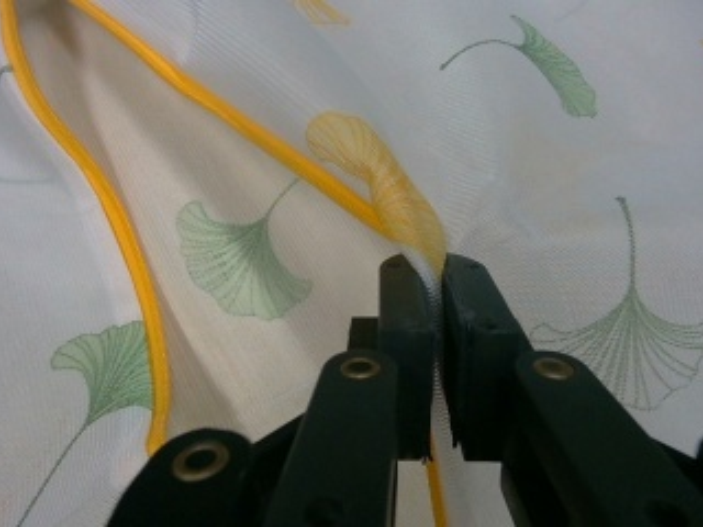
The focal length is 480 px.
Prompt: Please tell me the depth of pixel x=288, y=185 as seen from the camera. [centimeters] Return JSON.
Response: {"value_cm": 17.4}

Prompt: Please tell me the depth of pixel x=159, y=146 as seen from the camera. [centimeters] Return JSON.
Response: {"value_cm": 18.1}

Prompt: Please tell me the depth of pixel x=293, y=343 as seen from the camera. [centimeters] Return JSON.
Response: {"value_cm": 15.7}

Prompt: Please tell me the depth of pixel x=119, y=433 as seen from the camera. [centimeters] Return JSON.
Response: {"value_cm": 15.0}

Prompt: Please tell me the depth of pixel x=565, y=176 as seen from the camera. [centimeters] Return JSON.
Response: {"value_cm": 17.4}

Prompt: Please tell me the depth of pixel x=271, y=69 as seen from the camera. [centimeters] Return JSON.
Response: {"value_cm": 16.3}

